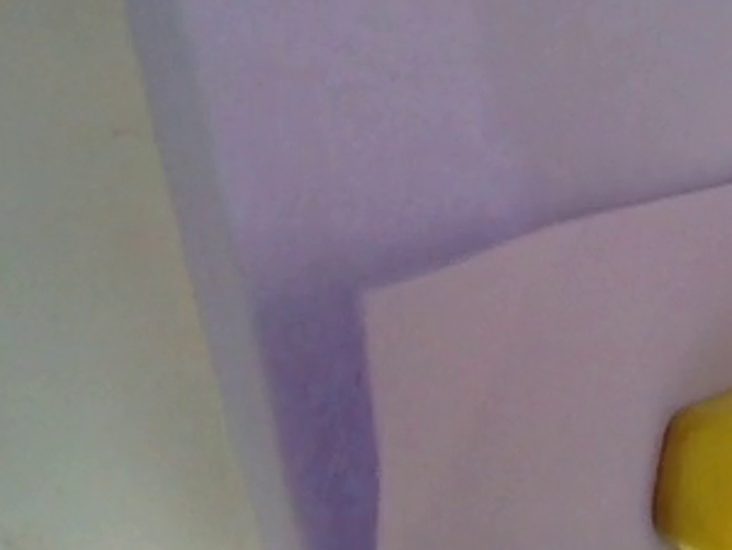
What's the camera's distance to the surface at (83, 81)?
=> The surface at (83, 81) sits about 23 cm away.
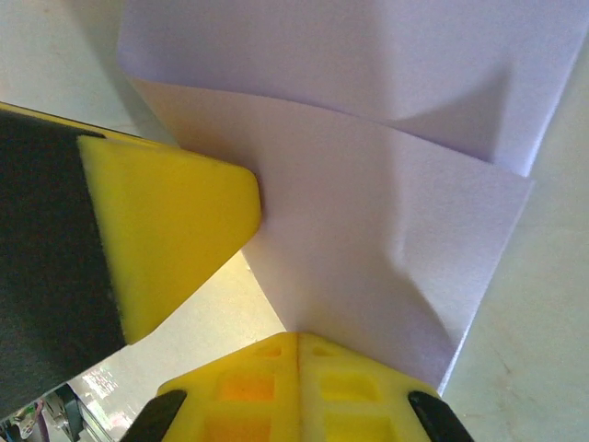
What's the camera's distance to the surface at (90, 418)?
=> The surface at (90, 418) sits about 30 cm away.
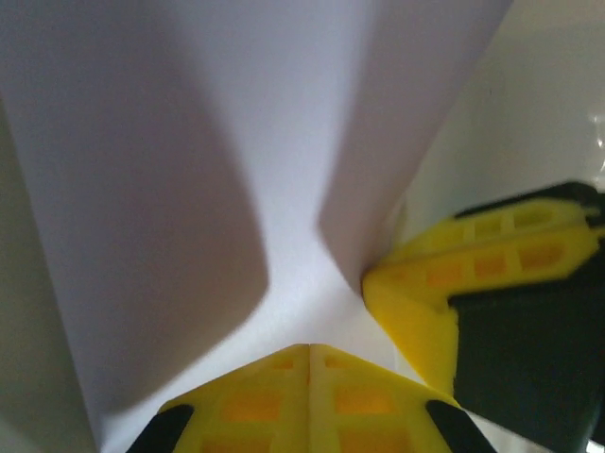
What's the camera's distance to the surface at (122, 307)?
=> The surface at (122, 307) sits about 8 cm away.
